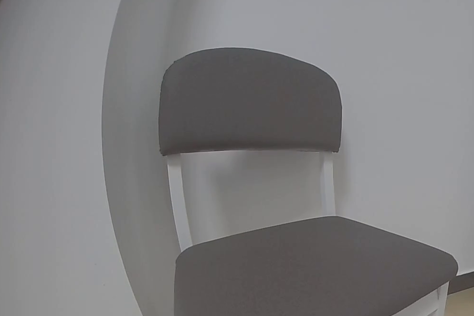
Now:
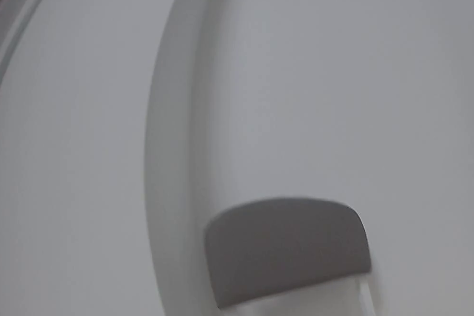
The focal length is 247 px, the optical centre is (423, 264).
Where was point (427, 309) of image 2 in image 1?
[394, 213]
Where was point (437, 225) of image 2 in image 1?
[425, 126]
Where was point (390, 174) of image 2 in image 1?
[386, 58]
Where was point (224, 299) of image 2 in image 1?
[169, 144]
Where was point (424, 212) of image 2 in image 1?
[413, 108]
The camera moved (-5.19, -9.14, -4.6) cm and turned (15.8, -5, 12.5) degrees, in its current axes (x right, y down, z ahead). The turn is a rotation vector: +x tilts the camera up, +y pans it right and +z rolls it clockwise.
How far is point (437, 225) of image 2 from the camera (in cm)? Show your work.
Match in image 1: (425, 126)
Lens distortion: too large to triangulate
Depth by eye ~ 89.2 cm
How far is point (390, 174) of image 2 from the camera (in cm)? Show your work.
Match in image 1: (386, 58)
Lens distortion: too large to triangulate
Depth by eye ~ 78.0 cm
